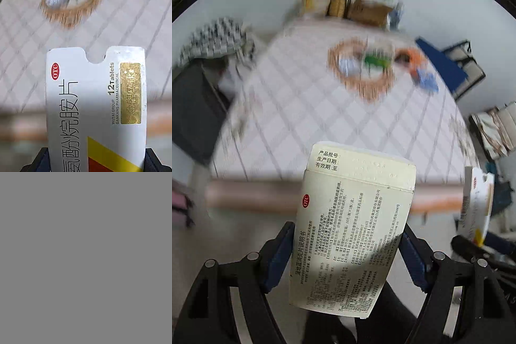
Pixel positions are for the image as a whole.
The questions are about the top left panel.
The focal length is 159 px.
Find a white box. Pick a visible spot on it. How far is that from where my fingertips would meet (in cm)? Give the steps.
Where the fingertips would meet: at (97, 153), depth: about 12.9 cm
White box: at (98, 135), depth: about 10.5 cm
Ahead = object depth - fingertip depth = 10.5 - 12.9 = -2.4 cm
Right of the fingertips: about 0.0 cm
Down from the fingertips: about -1.9 cm
Distance = sqrt(ahead^2 + right^2 + down^2) = sqrt((-2.4)^2 + 0.0^2 + (-1.9)^2) = 3.1 cm
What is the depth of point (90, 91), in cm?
10.6
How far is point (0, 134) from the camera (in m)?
0.29
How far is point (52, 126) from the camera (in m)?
0.11
